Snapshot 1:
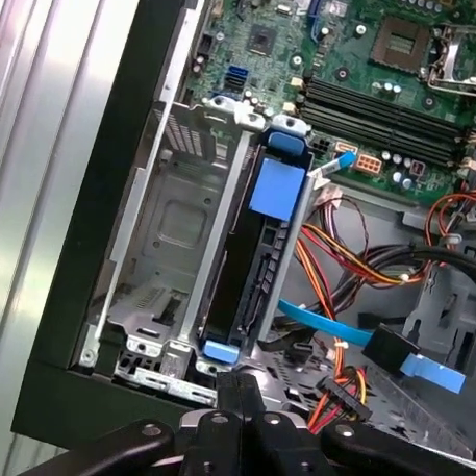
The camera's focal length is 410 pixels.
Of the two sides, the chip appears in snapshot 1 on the right.
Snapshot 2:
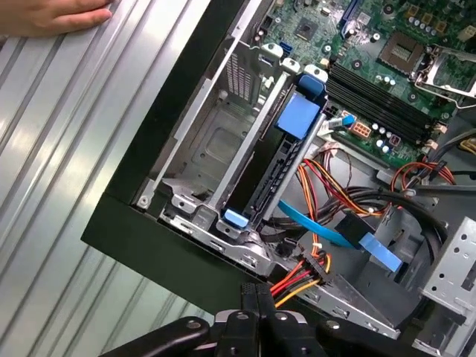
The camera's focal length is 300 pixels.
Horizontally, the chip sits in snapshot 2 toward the right.
